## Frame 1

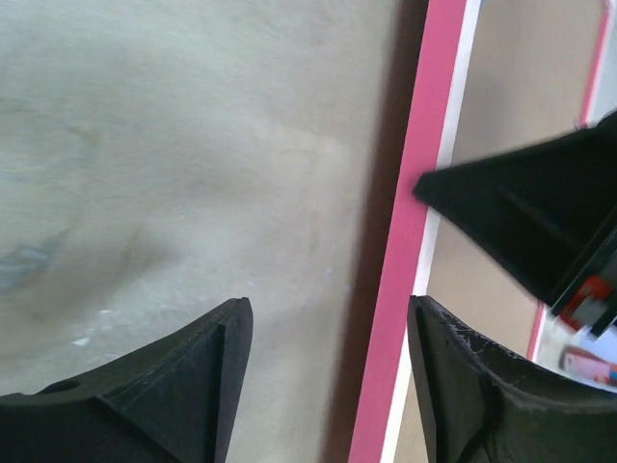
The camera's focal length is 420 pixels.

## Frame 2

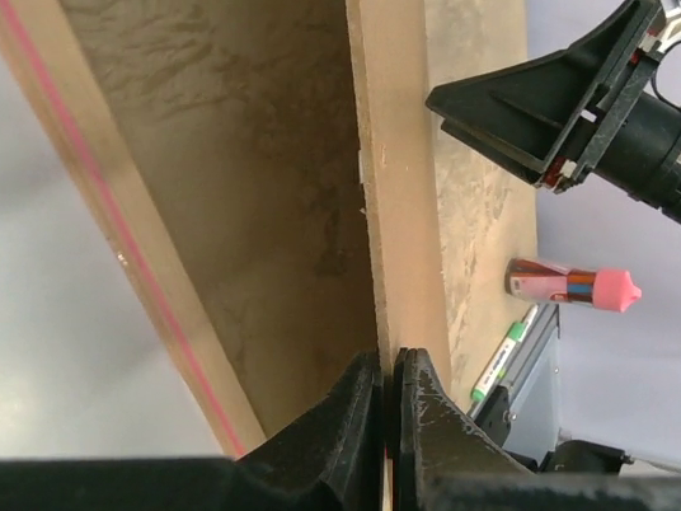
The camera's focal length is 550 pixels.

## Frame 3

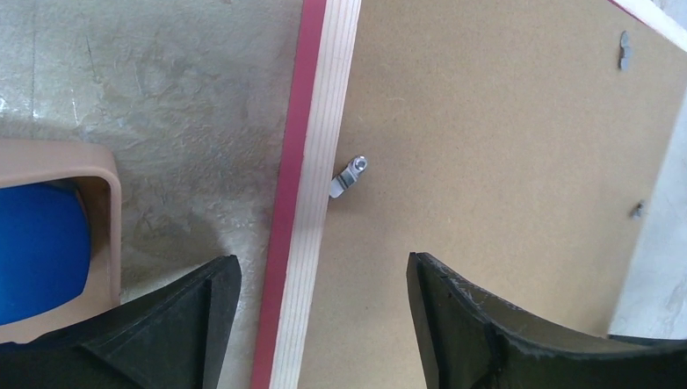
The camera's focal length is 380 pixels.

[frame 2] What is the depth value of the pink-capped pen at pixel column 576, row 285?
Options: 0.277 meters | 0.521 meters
0.521 meters
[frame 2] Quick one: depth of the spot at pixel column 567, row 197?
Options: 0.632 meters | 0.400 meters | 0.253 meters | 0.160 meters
0.632 meters
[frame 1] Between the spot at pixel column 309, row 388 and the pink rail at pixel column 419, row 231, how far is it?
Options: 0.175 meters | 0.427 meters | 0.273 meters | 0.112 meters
0.112 meters
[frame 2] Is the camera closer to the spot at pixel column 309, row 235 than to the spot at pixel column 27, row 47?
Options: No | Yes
No
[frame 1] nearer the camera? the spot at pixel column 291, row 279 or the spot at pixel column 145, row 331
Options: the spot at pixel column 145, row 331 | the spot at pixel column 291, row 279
the spot at pixel column 145, row 331
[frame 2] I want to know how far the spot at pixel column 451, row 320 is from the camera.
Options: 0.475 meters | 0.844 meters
0.475 meters
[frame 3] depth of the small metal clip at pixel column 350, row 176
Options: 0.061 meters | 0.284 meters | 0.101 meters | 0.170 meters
0.170 meters
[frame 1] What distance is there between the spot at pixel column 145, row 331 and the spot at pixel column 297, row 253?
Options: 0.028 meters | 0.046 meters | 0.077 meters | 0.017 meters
0.077 meters
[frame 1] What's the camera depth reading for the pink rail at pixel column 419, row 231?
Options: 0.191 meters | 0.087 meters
0.191 meters
